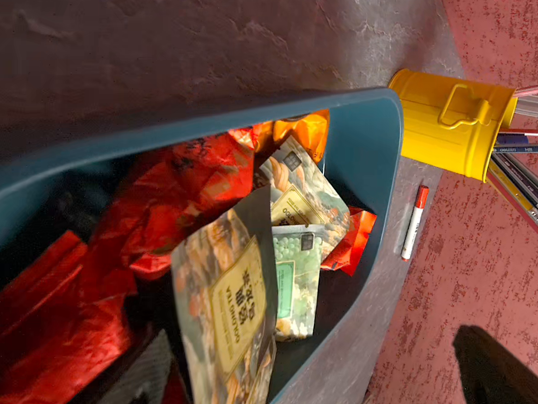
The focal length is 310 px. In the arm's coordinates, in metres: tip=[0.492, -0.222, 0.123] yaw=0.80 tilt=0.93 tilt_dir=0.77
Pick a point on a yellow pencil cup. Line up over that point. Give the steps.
Yellow pencil cup: at (457, 112)
Where the gripper would land: (229, 281)
Offset right in the picture ≈ 0.249 m
Offset up in the picture ≈ -0.001 m
Picture right, in the arm's axes = (cos(yaw), sin(yaw)) = (cos(0.80), sin(0.80)) = (0.697, 0.717)
Picture up, in the arm's axes = (-sin(yaw), cos(yaw)) = (-0.717, 0.697)
Move = offset right × picture right + offset up × picture up = 0.249 × (0.697, 0.717) + (-0.001) × (-0.717, 0.697) = (0.174, 0.178) m
Goal = tip + move = (0.492, -0.222) + (0.174, 0.178) = (0.666, -0.044) m
Distance to move = √(0.174² + 0.178²) = 0.249 m
Lined up before the move (within 0.02 m)? 0.249 ≥ 0.02, so no
